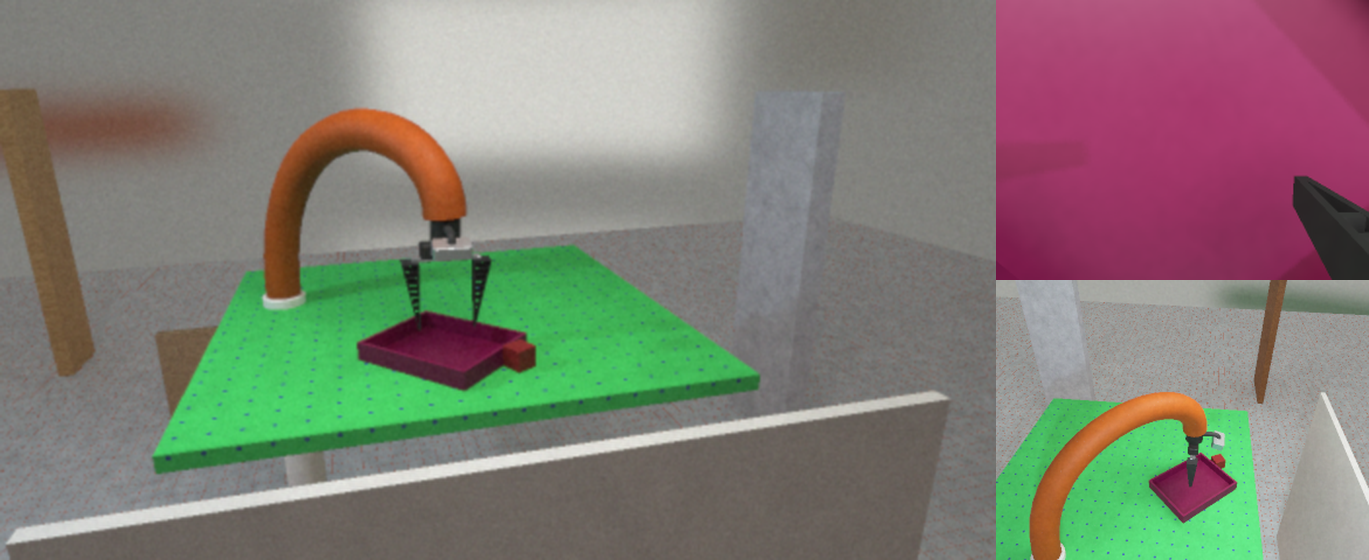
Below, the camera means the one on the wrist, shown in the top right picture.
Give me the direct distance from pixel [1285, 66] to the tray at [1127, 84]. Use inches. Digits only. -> 2.3
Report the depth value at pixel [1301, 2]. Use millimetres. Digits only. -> 192
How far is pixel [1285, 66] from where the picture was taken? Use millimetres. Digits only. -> 200
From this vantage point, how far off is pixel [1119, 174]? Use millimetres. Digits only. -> 207
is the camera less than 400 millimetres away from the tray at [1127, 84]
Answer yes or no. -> yes
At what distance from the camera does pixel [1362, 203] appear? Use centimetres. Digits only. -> 22.4
